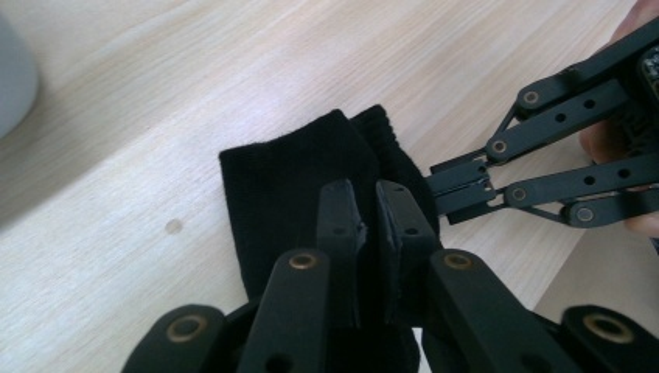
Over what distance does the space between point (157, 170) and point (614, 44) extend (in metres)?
0.182

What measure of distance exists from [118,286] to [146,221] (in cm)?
2.6

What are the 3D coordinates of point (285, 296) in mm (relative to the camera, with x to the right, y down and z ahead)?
(-8, 20, 61)

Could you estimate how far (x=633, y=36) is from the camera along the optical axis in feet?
0.390

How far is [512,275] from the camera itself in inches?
7.10

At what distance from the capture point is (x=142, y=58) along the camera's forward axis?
0.146m

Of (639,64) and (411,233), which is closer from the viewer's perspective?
(411,233)

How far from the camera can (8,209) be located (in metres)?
0.123

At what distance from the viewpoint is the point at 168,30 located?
15.2cm

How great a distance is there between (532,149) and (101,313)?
0.598 ft

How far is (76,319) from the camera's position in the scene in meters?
0.123

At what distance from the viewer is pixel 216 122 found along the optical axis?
151mm

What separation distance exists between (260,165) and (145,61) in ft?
0.240

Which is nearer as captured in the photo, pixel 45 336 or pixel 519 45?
pixel 45 336

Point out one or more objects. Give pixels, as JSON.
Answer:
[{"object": "sock", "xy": [280, 176]}]

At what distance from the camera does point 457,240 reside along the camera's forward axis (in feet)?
0.574

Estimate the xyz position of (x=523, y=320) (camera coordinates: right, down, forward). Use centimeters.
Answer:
(3.1, 2.2, 5.4)

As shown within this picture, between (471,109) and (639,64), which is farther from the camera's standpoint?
(471,109)
